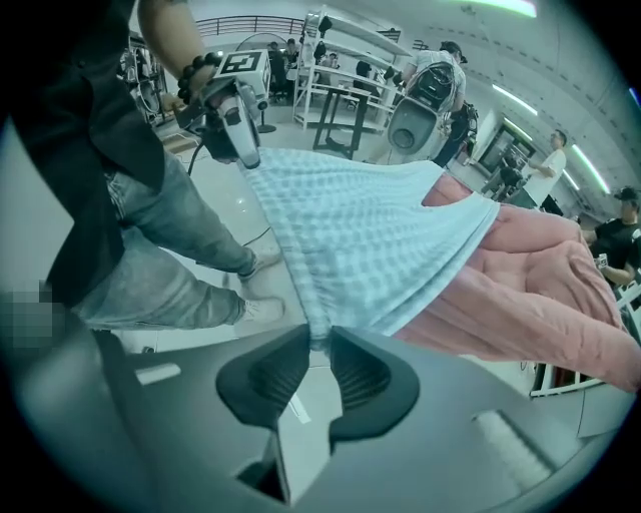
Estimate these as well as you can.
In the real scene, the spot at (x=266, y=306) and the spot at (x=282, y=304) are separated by 3.3 in, point to point.
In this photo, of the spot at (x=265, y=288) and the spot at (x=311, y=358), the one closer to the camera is the spot at (x=311, y=358).
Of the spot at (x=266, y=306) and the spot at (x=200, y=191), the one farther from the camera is the spot at (x=200, y=191).
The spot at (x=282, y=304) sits 28.7 in from the camera.
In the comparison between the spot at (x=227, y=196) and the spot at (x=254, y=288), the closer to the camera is the spot at (x=254, y=288).
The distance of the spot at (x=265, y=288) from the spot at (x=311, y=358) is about 16.5 in.
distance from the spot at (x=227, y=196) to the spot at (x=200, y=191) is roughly 12.8 in
